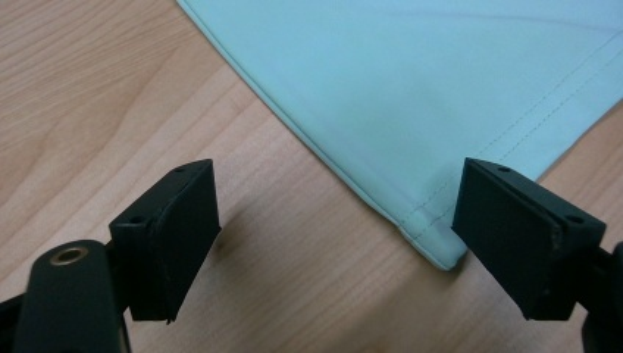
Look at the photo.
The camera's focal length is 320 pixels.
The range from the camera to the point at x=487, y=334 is 9 centimeters.
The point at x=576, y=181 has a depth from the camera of 11 centimeters.
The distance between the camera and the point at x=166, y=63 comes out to 13 centimeters.
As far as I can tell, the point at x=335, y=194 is 11 centimeters from the camera.
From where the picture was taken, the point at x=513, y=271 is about 7 centimeters away.
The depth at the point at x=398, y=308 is 9 centimeters.
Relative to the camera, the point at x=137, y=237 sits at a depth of 6 centimeters.
